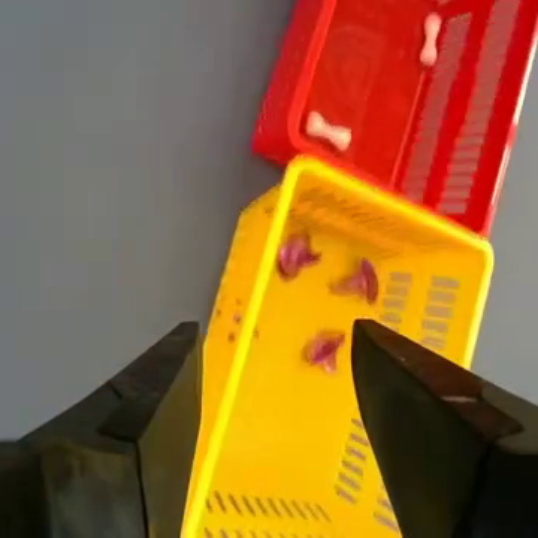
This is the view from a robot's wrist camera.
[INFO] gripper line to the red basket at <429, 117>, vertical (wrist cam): 4 cm up.
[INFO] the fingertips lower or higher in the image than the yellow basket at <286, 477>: Higher.
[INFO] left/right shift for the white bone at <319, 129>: 3 cm right.
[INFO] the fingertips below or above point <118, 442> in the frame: Above.
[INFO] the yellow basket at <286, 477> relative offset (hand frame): 2 cm right / 12 cm down / 9 cm forward.
